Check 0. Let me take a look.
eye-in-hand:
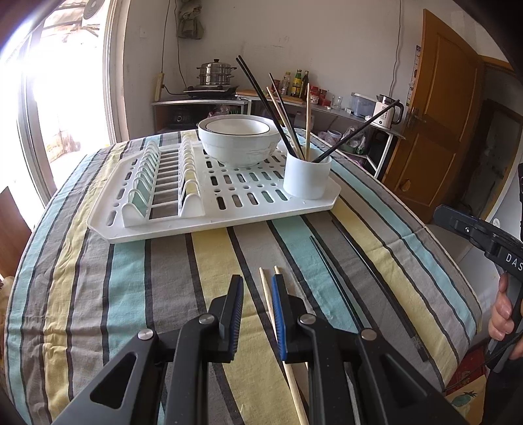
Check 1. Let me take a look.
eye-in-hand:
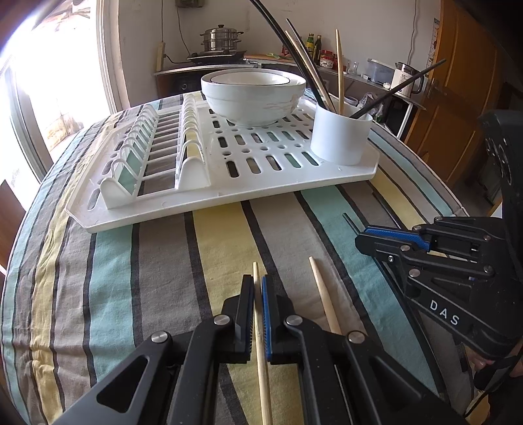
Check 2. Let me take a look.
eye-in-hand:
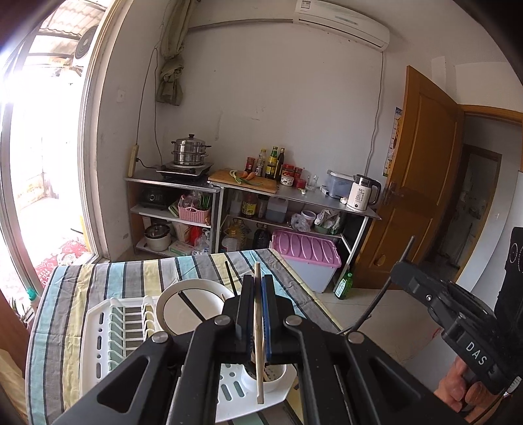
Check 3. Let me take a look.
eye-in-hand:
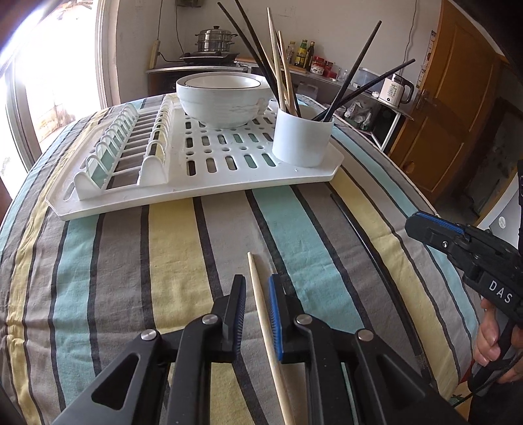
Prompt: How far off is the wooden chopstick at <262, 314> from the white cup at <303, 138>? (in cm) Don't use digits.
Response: Eighteen centimetres.

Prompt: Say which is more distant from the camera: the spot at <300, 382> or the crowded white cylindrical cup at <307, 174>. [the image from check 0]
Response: The crowded white cylindrical cup at <307, 174>.

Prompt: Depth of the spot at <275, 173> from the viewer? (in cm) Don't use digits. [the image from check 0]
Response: Thirty-six centimetres.

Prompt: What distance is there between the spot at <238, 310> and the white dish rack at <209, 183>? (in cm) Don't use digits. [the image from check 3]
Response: Fourteen centimetres.

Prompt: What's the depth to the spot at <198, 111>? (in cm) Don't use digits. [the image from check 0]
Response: One hundred twenty-nine centimetres.

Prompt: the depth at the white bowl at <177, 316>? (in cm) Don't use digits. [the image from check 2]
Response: Thirty-one centimetres.

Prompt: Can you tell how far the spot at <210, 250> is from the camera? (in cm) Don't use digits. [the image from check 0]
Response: Twenty-two centimetres.

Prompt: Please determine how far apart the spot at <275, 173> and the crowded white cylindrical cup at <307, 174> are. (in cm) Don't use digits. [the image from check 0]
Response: Ten centimetres.

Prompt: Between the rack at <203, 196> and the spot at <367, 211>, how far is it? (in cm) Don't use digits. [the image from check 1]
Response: Sixteen centimetres.

